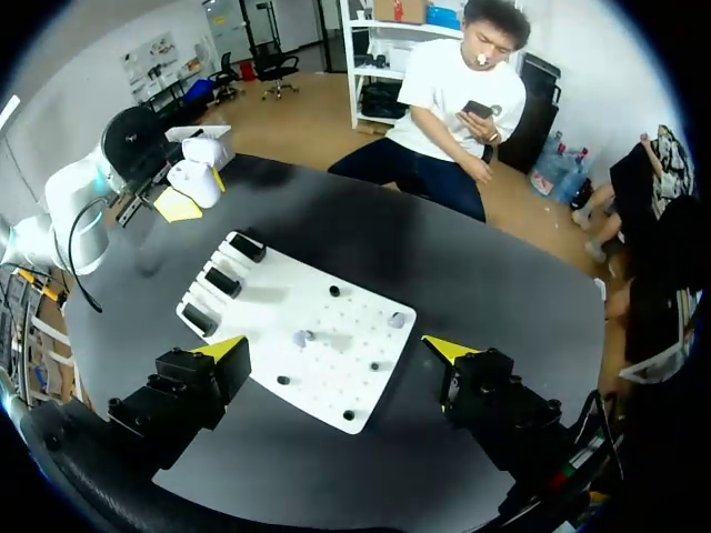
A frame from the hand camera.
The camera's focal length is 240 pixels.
[INFO] estimated 3D distance, point (324, 101) to point (150, 192): 105.4 inches.
[INFO] sensor-to-point (330, 269) distance: 12.1 inches.
[INFO] camera depth of point (263, 69): 86.6 inches.
[INFO] depth reading for point (328, 84): 101.3 inches.
[INFO] point (324, 101) z-depth: 87.6 inches.
